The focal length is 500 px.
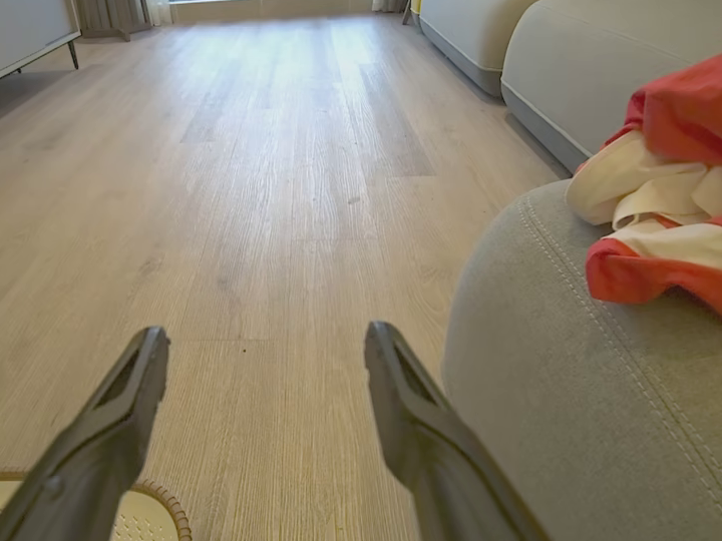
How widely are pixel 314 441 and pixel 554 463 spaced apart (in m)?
0.373

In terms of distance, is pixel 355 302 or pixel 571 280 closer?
pixel 571 280

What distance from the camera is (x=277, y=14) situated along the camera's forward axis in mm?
3389

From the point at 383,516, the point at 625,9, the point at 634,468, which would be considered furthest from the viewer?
the point at 625,9

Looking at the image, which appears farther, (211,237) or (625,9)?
(625,9)

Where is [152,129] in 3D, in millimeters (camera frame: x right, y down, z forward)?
(-702, -480, 1589)

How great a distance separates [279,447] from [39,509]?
0.610m

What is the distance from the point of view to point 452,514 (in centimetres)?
7.3

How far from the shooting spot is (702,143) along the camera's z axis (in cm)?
31.4

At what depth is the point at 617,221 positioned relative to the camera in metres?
0.343

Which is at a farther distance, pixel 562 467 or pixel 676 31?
pixel 676 31

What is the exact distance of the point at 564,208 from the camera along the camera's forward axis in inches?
16.94

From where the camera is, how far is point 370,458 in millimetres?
636

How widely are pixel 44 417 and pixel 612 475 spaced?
683 millimetres

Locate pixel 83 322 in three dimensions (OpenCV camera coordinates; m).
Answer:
(-0.484, 0.094, 0.804)

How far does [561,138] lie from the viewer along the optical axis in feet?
4.127

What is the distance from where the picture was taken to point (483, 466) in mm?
80

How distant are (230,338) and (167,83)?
1690 millimetres

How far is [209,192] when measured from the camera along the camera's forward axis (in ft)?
3.980

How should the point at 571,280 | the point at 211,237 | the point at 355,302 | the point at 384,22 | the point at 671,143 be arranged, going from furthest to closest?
the point at 384,22, the point at 211,237, the point at 355,302, the point at 571,280, the point at 671,143

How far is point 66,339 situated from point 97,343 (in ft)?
0.199

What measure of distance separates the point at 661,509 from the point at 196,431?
53.6 centimetres

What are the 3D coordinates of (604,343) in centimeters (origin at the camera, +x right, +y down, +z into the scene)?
(14.1, 4.3, 32.7)
